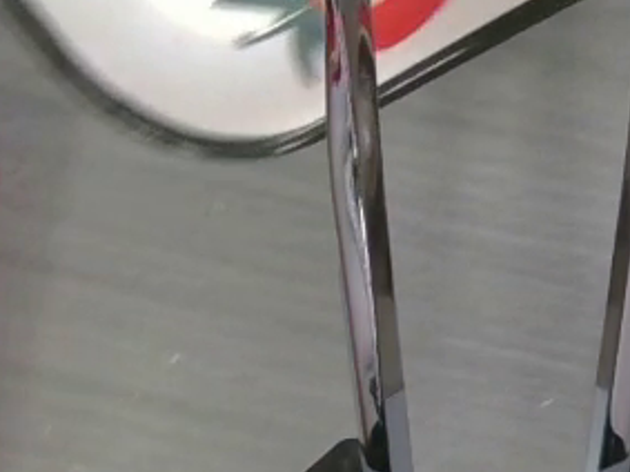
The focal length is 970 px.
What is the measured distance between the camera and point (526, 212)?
0.769 ft

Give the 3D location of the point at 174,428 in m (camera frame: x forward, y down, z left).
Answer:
(0.301, 0.059, 0.041)

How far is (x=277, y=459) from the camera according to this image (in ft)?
0.977

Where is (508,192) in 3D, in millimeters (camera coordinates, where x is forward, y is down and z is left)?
(233, -11, -47)

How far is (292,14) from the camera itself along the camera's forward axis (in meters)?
0.222

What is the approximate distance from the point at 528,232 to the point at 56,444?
0.169m

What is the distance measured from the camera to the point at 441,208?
0.240m

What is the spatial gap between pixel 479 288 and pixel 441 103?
0.168 feet

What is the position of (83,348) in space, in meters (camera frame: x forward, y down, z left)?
(0.294, 0.033, 0.065)

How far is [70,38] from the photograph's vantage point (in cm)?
22.7

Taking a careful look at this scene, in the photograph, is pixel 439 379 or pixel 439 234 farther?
pixel 439 379

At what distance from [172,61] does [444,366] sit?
0.105 meters

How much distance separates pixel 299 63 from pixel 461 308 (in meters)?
0.076

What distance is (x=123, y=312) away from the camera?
0.283m

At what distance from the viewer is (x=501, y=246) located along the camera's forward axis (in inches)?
9.47

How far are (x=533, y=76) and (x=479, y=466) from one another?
4.78 inches

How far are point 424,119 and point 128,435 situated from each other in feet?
0.472

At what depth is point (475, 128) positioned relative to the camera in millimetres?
227

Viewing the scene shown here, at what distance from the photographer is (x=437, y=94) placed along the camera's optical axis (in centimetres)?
22.5
